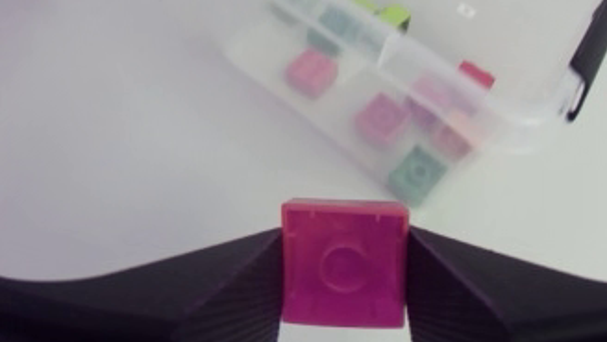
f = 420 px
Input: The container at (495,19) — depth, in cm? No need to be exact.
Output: around 29 cm
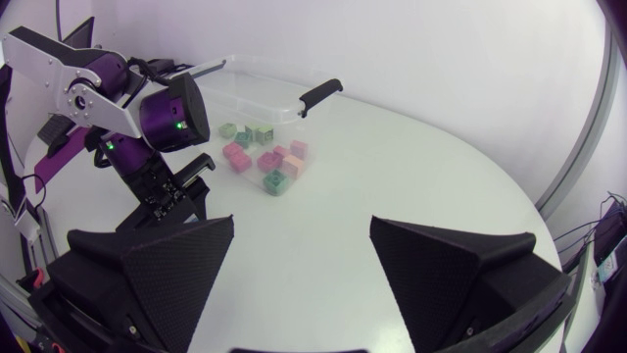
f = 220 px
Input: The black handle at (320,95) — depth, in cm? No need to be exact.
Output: around 29 cm
